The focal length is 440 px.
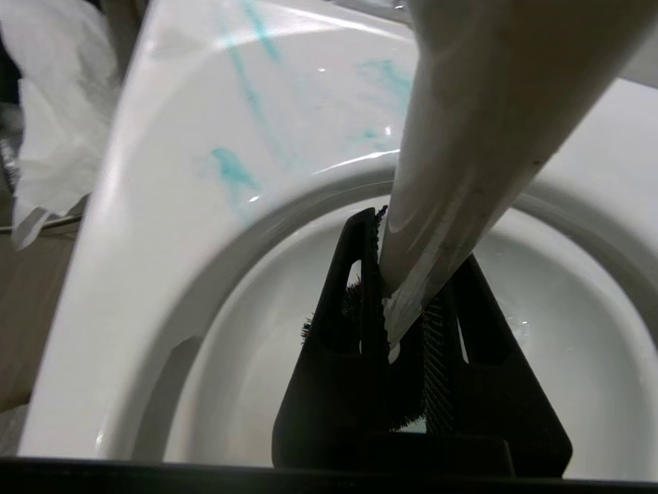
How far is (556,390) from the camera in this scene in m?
0.29

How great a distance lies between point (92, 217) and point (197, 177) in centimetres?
5.7

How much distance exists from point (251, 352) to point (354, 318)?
0.23m

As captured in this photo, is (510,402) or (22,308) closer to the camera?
(510,402)

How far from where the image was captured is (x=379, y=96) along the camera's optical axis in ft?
0.64

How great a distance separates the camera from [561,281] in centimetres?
25.7

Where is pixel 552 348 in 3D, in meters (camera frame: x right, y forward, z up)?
(0.154, 0.293, -0.070)

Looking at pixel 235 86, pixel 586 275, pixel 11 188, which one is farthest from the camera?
pixel 11 188

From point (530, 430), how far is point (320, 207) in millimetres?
178

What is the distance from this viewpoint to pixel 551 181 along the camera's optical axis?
0.18m

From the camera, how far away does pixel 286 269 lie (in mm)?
279

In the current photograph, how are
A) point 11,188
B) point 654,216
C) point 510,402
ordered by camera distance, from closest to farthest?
point 510,402 → point 654,216 → point 11,188

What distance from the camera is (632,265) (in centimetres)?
20.5

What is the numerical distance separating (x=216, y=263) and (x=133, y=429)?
9.2 centimetres

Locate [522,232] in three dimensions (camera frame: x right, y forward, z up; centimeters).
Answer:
(11.2, 24.7, 0.8)

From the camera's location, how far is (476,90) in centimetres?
4.7

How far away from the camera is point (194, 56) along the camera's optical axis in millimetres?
213

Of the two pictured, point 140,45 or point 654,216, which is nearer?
point 654,216

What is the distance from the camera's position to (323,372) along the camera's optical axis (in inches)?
3.16

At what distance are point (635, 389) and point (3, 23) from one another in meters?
0.54

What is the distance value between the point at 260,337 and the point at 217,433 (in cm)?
6.8

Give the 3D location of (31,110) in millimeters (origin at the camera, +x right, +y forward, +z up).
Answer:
(-255, 393, 117)

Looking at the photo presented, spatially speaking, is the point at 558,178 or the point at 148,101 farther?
the point at 148,101
